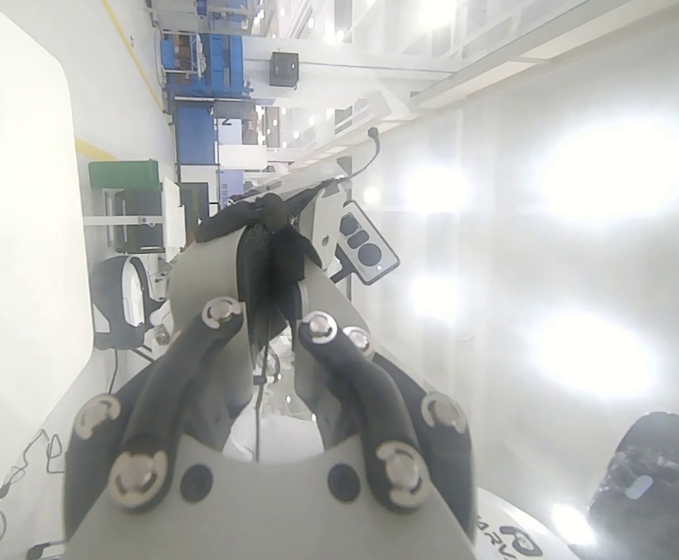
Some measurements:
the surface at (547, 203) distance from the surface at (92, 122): 12.1 ft
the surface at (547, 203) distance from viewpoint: 10.6 ft
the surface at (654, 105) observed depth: 8.4 ft
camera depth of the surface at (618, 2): 7.6 ft
